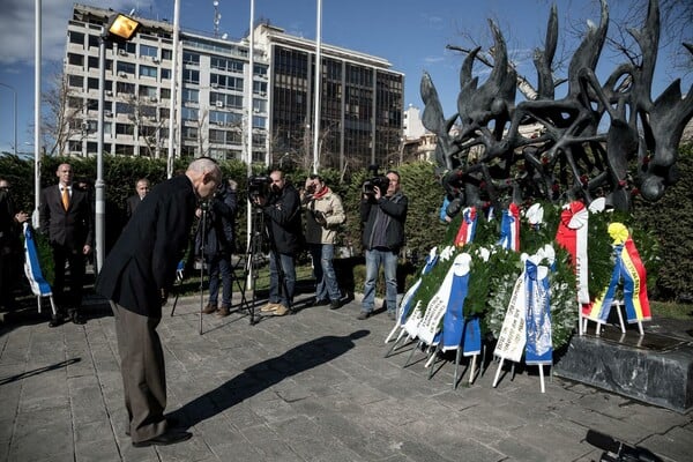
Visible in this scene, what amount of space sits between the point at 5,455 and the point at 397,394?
2.99 m

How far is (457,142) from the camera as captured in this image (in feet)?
23.5

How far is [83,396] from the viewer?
417cm

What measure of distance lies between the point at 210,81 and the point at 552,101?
78.8 metres

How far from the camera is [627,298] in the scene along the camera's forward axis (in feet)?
16.6

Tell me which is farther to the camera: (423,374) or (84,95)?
(84,95)

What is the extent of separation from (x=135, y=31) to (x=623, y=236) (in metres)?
7.21

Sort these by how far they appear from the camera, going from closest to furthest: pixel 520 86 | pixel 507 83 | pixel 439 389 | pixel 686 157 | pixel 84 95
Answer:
1. pixel 439 389
2. pixel 507 83
3. pixel 686 157
4. pixel 520 86
5. pixel 84 95

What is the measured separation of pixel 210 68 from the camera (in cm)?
7750

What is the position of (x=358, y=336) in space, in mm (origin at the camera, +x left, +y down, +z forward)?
(-162, 1414, 6344)

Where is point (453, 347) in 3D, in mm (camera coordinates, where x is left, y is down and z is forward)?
(-1031, 1120, 4574)

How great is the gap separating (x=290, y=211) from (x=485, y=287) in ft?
12.0

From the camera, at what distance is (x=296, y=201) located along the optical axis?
24.4 feet

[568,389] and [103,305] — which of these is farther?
[103,305]

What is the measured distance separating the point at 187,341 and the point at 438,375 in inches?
125

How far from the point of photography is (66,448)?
10.7 feet

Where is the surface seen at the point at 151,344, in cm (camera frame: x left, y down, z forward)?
(138, 81, 337)

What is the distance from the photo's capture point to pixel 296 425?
366cm

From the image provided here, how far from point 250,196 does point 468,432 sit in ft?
15.6

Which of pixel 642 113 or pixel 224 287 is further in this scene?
pixel 224 287

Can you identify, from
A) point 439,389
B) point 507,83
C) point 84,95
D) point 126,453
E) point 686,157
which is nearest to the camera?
point 126,453

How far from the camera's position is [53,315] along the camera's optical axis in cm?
665

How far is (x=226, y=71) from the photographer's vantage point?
260 feet
